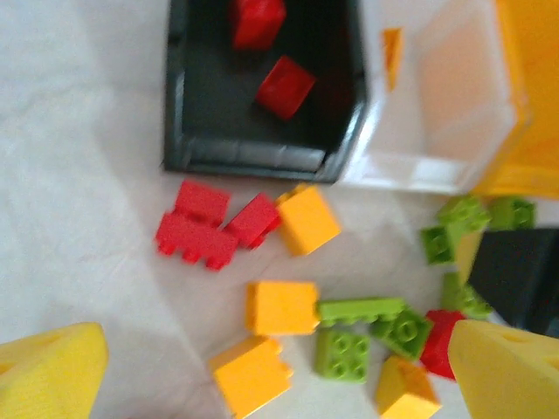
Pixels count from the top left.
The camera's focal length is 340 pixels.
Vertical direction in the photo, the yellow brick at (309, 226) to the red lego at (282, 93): up.
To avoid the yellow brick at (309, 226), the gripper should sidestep left.
